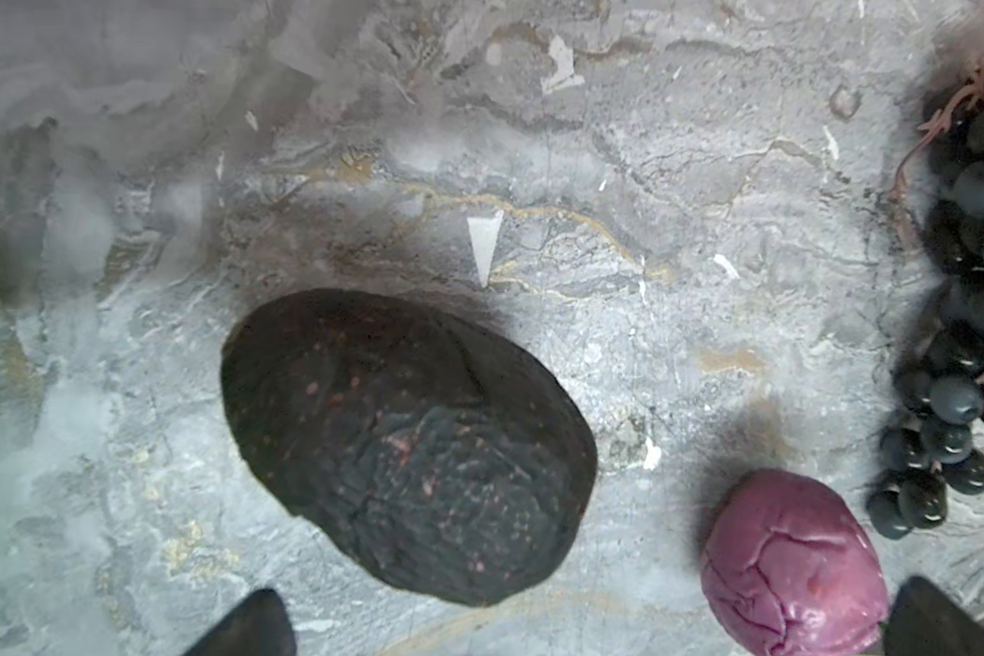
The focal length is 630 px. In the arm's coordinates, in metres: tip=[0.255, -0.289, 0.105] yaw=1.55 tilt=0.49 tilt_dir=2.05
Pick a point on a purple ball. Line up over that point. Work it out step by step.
Purple ball: at (795, 587)
Spot straight below the gripper: (494, 474)
Gap right in the image ≈ 0.096 m
Gap up in the image ≈ -0.066 m
Image right, in the arm's axes = (cos(yaw), sin(yaw)) = (cos(1.55), sin(1.55)) = (0.021, 1.000)
Image up, in the arm's axes = (-sin(yaw), cos(yaw)) = (-1.000, 0.021)
Move = gap right × image right + gap up × image up = 0.096 × (0.021, 1.000) + (-0.066) × (-1.000, 0.021) = (0.068, 0.095) m
Goal = tip + move = (0.255, -0.289) + (0.068, 0.095) = (0.323, -0.194) m
Length of the move = √(0.068² + 0.095²) = 0.117 m
Lined up before the move (within 0.02 m)? 0.117 ≥ 0.02, so no
